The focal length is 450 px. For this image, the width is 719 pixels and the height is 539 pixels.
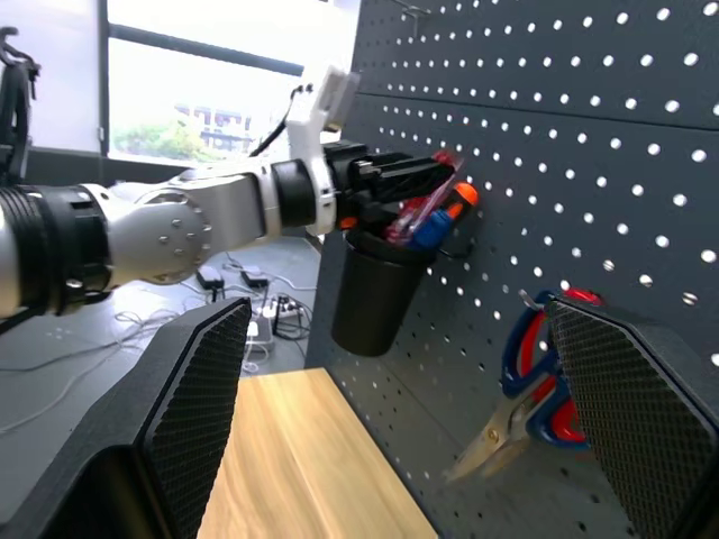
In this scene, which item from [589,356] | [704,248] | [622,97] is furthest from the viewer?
[622,97]

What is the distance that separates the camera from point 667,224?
0.765 feet

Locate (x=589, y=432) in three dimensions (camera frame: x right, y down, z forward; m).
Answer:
(0.048, 0.033, 0.088)

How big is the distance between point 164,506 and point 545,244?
29.5cm

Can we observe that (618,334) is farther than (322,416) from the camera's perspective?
No

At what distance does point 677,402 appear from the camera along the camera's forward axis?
64 mm

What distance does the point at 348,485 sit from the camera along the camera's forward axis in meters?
0.478

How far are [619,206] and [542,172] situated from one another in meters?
0.063

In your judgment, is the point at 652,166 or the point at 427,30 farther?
the point at 427,30

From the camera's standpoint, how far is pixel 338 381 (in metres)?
0.644

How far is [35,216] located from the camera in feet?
0.717

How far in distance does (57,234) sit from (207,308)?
17.9cm

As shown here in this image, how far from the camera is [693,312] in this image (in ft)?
0.738

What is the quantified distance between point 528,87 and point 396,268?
16.3cm

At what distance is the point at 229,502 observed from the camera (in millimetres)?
431

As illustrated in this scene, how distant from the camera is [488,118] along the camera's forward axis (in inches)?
13.87

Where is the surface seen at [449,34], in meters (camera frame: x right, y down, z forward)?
(0.087, -0.209, 0.392)
